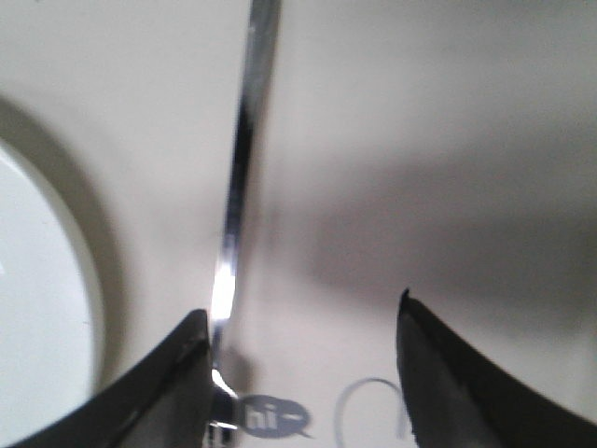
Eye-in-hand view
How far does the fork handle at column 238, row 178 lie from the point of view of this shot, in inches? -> 6.6 inches
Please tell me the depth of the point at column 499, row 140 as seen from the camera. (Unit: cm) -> 15.0 centimetres
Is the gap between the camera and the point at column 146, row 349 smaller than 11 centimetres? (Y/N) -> N
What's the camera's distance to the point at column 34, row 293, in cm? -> 19.1 centimetres
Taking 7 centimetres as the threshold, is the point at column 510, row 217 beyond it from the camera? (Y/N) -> Y
